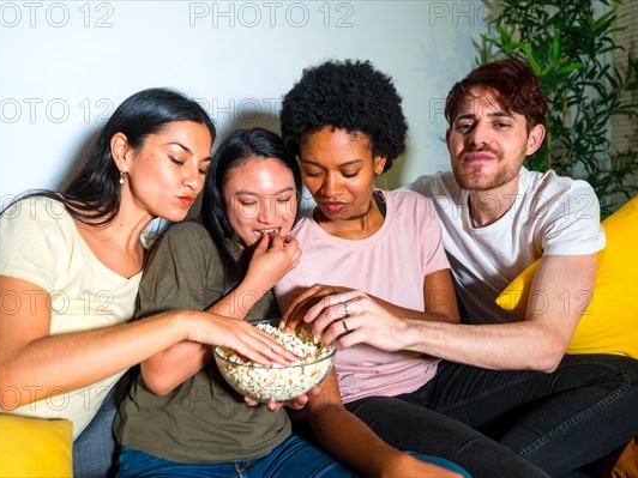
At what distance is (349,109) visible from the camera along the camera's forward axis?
156cm

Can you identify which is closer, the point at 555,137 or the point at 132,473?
the point at 132,473

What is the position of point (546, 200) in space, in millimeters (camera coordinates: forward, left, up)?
(1763, -625, 106)

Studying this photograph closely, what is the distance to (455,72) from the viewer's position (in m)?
2.43

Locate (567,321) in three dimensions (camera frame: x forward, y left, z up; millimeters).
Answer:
(1589, -616, -205)

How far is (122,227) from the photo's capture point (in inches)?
58.2

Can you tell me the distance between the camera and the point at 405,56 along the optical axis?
2323 millimetres

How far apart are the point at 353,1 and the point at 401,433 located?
1453 millimetres

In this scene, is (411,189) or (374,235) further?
(411,189)

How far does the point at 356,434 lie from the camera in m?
1.37

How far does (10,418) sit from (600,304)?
4.80 ft

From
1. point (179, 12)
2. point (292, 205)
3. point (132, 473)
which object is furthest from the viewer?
point (179, 12)

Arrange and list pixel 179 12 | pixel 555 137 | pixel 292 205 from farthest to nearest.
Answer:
pixel 555 137, pixel 179 12, pixel 292 205

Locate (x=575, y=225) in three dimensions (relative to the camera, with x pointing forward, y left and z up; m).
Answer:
(1.67, -0.66, 0.03)

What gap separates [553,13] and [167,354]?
240 centimetres

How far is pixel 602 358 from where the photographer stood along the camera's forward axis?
1726 mm

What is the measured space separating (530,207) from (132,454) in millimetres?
1218

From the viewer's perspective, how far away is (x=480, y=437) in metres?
1.41

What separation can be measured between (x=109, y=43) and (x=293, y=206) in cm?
73

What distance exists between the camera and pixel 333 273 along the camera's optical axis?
169 cm

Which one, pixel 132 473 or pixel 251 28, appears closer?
pixel 132 473

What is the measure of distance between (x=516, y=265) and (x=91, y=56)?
1.32 metres

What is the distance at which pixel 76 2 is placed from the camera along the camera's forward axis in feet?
5.68
